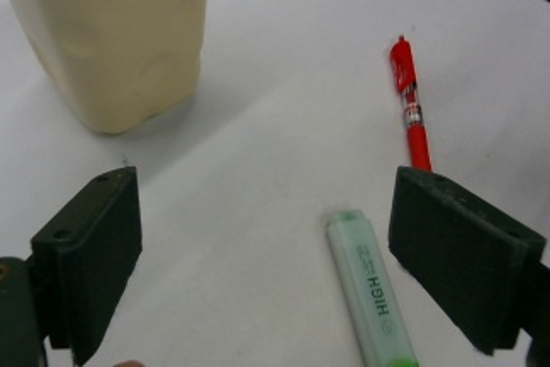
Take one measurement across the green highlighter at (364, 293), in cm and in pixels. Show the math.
Real size: about 2.4 cm
Edges: (347, 299), (389, 285)
Apparent size = sqrt((389 - 347)^2 + (299 - 285)^2) = 44 px
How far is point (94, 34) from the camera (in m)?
0.156
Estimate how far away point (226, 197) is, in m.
0.224
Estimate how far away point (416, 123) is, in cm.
25.9
